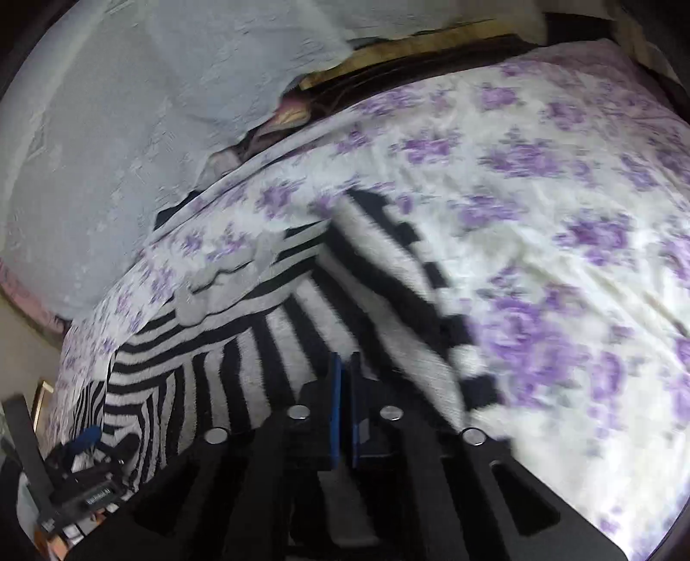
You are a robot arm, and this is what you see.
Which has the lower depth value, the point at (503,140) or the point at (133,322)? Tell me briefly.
The point at (503,140), I think.
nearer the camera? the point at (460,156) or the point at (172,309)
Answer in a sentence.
The point at (460,156) is closest.
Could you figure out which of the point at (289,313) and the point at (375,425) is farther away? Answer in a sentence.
The point at (289,313), it's more distant.
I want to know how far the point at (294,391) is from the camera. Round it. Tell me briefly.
5 inches from the camera.
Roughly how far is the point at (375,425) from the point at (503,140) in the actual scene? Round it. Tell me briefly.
About 9 inches.
